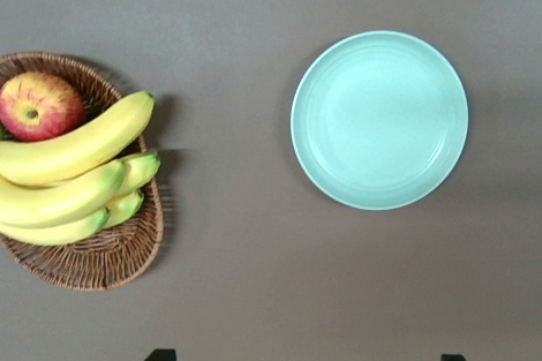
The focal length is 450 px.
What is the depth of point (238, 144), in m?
0.530
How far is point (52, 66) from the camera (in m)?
0.471
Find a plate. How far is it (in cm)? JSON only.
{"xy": [378, 120], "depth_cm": 52.0}
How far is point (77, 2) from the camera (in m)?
0.478
